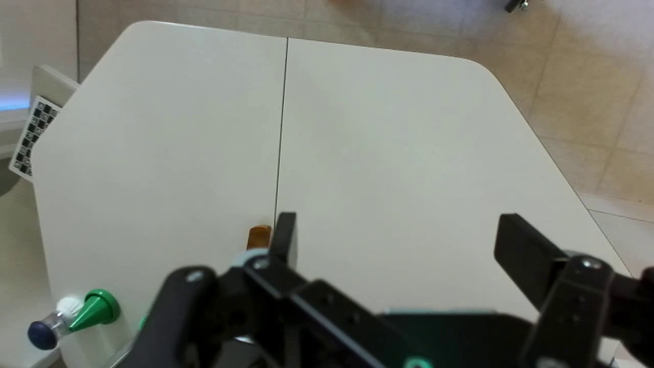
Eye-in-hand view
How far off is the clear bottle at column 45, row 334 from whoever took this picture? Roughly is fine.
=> It's about 65 cm away.
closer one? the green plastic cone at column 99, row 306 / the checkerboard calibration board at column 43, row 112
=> The green plastic cone is closest.
